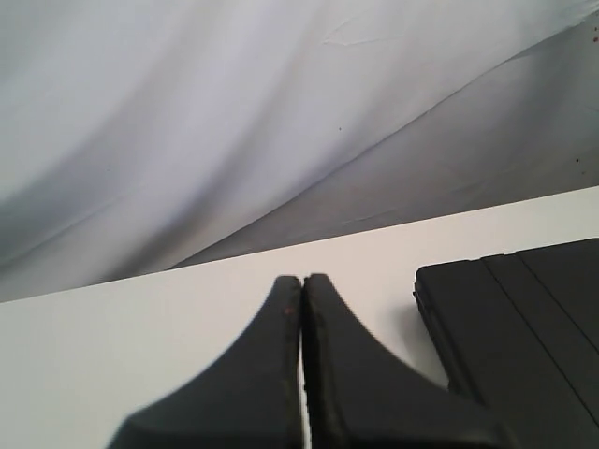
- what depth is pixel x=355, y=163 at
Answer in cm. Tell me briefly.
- From the lens, pixel x=355, y=163 is about 95.4 centimetres away.
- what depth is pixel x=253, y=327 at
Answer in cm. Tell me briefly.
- From the lens, pixel x=253, y=327 is about 8.9 centimetres away.
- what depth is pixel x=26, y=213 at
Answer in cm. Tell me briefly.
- From the lens, pixel x=26, y=213 is about 91.0 centimetres away.
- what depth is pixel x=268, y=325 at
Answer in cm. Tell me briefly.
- From the lens, pixel x=268, y=325 is about 8.9 centimetres away.
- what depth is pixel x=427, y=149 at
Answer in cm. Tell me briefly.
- From the lens, pixel x=427, y=149 is about 96.2 centimetres away.
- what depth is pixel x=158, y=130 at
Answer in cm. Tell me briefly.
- From the lens, pixel x=158, y=130 is about 86.4 centimetres away.
